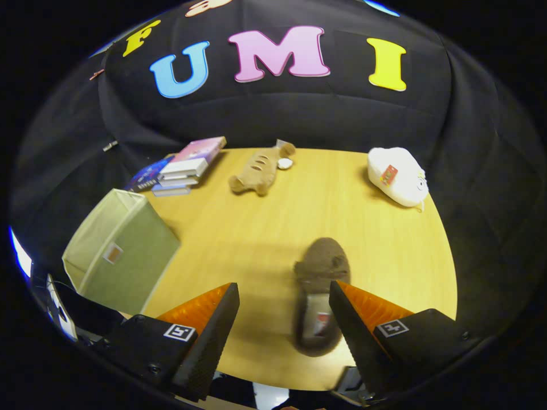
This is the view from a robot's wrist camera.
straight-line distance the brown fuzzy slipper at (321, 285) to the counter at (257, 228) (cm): 21.8
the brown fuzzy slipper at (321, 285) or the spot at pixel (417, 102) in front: brown fuzzy slipper at (321, 285)
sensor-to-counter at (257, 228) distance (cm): 41.3
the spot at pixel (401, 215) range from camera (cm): 37.0
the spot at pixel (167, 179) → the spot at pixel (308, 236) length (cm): 49.7
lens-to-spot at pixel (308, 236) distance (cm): 37.0
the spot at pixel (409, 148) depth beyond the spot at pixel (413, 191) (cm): 28.7
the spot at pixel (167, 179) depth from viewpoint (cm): 55.4
